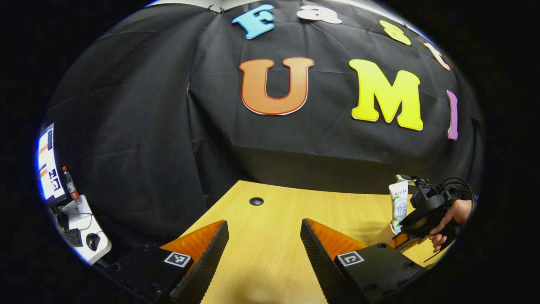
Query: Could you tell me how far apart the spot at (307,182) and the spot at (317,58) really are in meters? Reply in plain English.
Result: Going straight from the spot at (307,182) to the spot at (317,58) covers 0.604 meters.
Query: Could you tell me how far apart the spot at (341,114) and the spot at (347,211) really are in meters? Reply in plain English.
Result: Going straight from the spot at (341,114) to the spot at (347,211) covers 0.415 meters.
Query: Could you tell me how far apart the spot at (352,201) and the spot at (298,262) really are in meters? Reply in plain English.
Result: Going straight from the spot at (352,201) to the spot at (298,262) covers 0.393 meters.
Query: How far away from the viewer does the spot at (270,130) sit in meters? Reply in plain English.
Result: The spot at (270,130) lies at roughly 0.587 meters from the camera.
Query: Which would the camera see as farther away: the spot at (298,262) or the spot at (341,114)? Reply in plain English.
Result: Checking the spot at (298,262) against the spot at (341,114), the farther from the camera turns out to be the spot at (341,114).
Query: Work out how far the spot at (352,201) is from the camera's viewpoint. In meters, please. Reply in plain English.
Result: Measured from the camera, the spot at (352,201) is 0.529 meters away.
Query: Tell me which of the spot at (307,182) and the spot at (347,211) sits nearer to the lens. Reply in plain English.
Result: Of the spot at (307,182) and the spot at (347,211), the camera is closer to the spot at (347,211).
